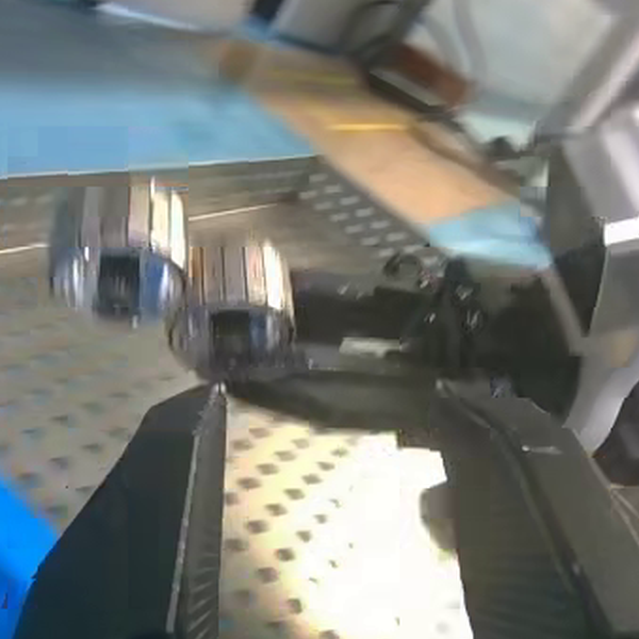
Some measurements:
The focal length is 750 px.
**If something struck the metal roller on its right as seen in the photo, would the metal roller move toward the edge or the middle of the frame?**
the edge

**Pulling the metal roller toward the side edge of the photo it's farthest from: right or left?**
right

